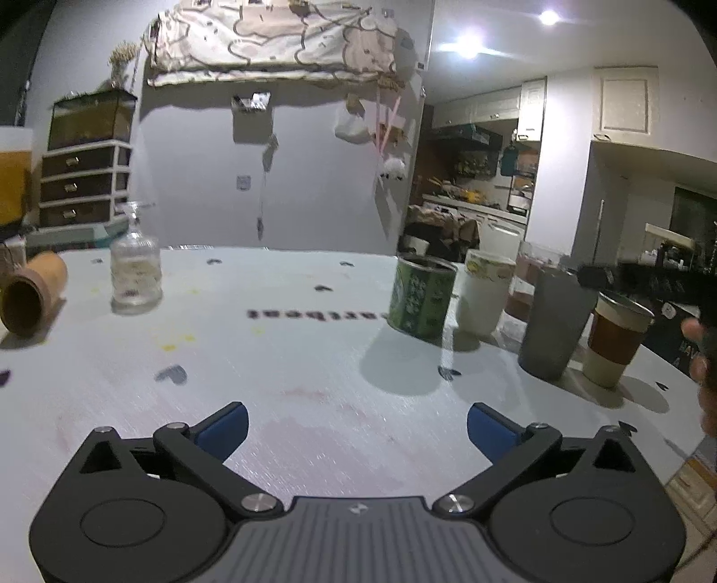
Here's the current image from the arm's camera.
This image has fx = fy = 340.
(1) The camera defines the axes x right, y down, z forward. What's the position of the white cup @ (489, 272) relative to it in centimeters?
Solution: (15.3, -6.4, 36.6)
